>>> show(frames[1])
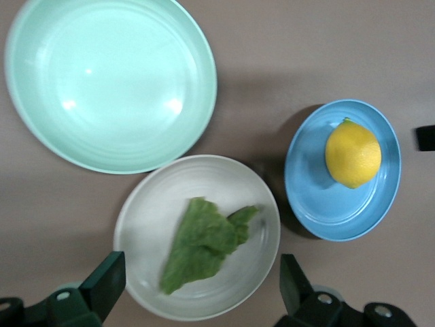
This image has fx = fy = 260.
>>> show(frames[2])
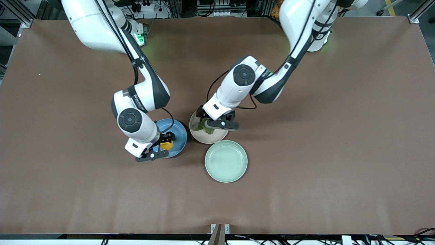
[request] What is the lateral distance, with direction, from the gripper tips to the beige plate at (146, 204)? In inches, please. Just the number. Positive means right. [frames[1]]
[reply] -2.9
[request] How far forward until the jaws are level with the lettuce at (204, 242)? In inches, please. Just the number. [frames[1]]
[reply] 5.7
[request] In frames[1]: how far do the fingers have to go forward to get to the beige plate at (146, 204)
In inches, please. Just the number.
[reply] 5.4
